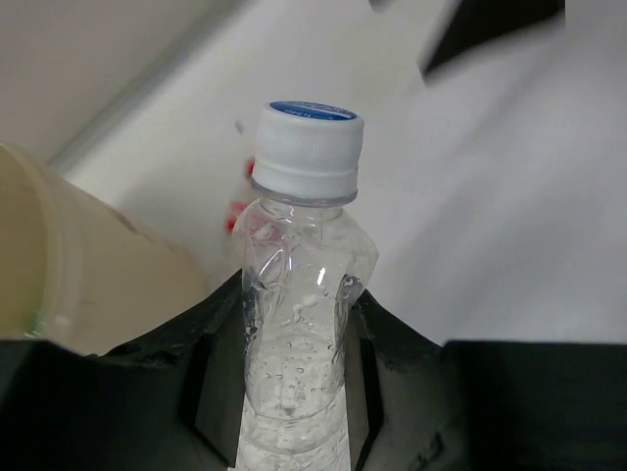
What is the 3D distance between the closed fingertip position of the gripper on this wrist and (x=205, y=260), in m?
0.343

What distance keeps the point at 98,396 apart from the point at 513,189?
458mm

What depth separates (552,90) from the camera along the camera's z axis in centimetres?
44.3

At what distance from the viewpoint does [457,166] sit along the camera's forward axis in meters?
0.442

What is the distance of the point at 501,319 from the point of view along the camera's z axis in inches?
15.47

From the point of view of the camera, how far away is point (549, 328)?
383 mm

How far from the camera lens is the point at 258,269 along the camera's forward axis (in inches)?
5.15

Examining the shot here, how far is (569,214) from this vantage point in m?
0.406

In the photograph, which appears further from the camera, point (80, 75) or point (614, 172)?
point (80, 75)

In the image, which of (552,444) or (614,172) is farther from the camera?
(614,172)

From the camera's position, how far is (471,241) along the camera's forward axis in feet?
1.371

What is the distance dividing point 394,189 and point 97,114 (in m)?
0.447

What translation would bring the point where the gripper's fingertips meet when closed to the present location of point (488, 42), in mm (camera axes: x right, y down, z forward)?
(111, -134, 79)

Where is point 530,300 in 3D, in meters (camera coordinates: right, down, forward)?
(0.223, 0.063, 0.392)

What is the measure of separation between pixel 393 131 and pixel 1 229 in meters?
0.432

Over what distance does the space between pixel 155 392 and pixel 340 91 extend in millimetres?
494

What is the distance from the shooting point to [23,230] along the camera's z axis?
1.279ft

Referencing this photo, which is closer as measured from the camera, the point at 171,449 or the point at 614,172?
the point at 171,449

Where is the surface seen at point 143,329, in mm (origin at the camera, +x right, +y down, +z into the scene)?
(-141, 75, 318)

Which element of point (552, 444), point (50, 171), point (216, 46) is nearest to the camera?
point (552, 444)

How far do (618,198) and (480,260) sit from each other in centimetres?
15.7

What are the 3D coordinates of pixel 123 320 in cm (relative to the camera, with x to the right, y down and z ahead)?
(-14.5, 6.2, 29.2)

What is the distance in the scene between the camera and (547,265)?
398 millimetres

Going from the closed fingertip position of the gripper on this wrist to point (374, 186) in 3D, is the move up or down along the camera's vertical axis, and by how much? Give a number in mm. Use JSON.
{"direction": "up", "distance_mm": 78}

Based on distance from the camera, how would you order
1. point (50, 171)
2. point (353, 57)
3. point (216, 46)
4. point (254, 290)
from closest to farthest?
point (254, 290), point (50, 171), point (353, 57), point (216, 46)

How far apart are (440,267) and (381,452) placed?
14.52 inches

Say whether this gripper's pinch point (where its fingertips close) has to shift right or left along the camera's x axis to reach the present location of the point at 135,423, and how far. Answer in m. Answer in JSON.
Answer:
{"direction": "left", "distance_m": 0.019}
